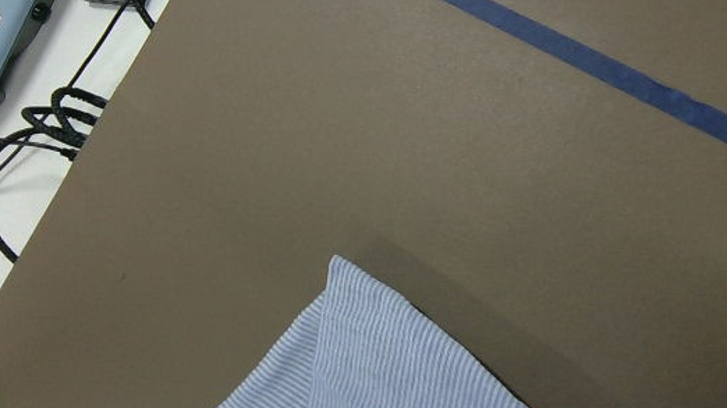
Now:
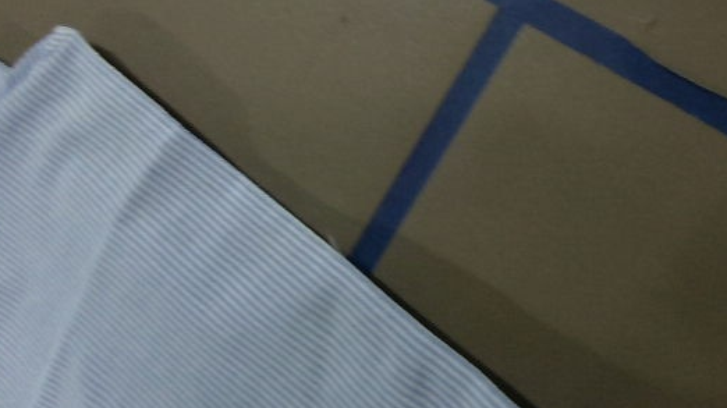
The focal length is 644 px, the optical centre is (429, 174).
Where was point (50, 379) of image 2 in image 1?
out of view
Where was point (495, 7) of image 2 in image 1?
out of view
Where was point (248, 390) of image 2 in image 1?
out of view
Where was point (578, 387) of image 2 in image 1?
out of view
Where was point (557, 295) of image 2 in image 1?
out of view
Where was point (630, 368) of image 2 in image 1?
out of view
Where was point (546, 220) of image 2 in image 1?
out of view
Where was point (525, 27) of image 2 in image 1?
out of view
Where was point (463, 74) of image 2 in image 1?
out of view
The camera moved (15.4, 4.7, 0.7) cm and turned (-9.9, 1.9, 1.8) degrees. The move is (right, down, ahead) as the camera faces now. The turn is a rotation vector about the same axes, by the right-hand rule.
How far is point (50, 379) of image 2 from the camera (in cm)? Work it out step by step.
Same point in image 1: out of view, so can't triangulate
Depth by eye ≈ 26.0 cm
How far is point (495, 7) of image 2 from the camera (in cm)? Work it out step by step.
Same point in image 1: out of view, so can't triangulate
Depth by eye ≈ 20.1 cm
